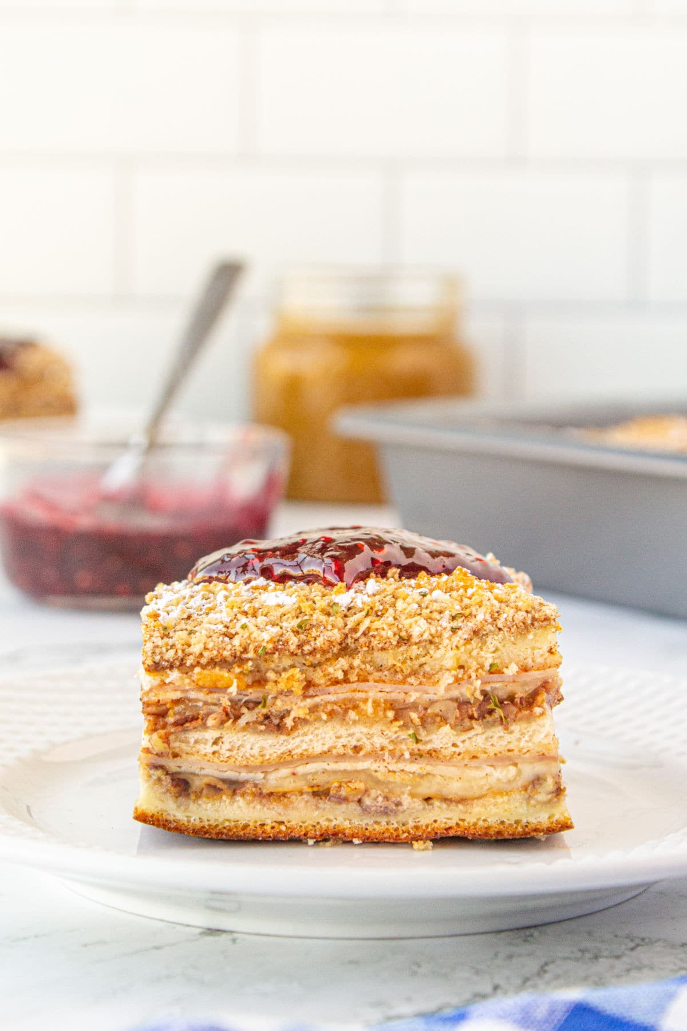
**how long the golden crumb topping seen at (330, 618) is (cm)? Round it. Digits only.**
8

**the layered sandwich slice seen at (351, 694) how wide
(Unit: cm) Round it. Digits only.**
9

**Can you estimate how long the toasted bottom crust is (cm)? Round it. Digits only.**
9

